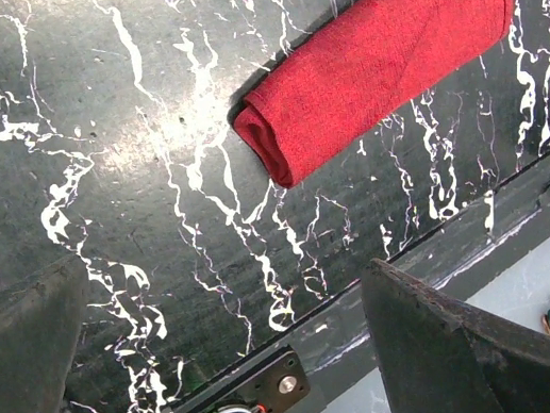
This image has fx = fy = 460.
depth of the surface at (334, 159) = 41.2cm.
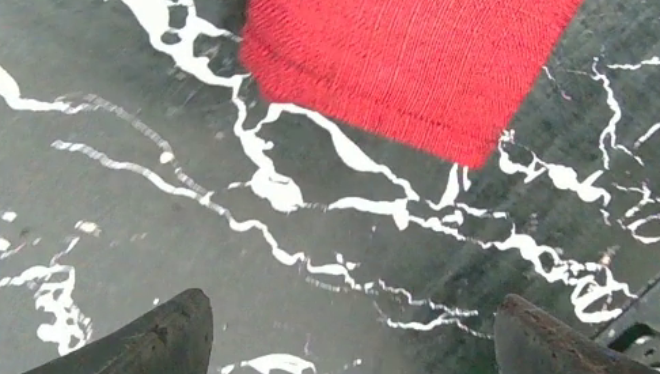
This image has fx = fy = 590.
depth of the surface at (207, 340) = 14.4cm.
